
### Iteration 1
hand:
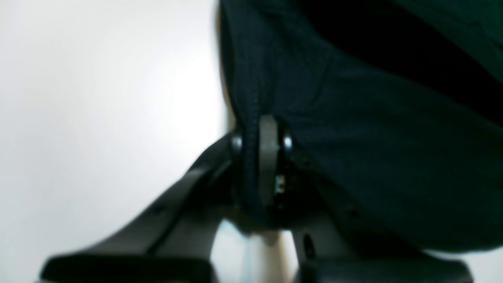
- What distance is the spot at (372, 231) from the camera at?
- 5.5 cm.

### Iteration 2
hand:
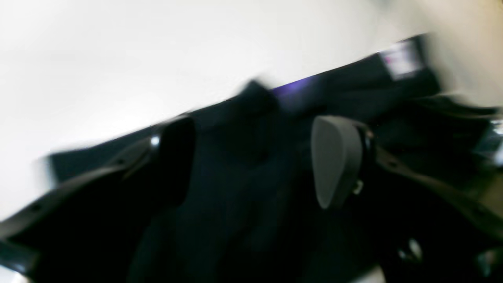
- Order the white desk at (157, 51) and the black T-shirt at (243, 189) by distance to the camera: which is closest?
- The black T-shirt.
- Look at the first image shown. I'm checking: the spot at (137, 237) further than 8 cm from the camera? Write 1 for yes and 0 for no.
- 0
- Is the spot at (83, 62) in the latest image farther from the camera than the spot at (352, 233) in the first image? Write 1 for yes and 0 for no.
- 1
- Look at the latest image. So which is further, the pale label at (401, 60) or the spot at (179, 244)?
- The pale label at (401, 60).
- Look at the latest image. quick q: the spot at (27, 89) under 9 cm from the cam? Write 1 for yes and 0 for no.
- 0
